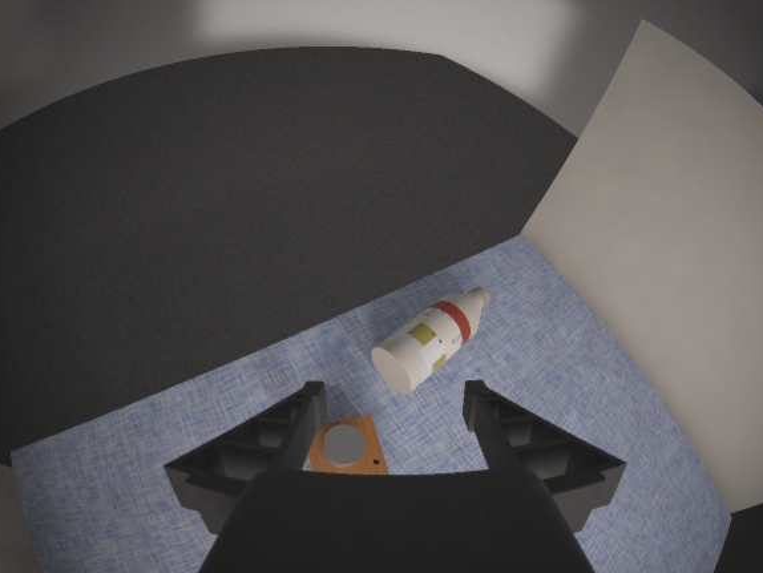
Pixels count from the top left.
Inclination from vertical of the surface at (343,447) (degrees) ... 90
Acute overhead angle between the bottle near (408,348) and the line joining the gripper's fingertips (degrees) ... 43
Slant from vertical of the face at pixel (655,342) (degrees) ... 0
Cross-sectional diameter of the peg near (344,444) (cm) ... 3.4
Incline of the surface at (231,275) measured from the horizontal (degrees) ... 0
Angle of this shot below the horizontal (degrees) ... 52
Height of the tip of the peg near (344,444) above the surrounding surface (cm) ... 4.2
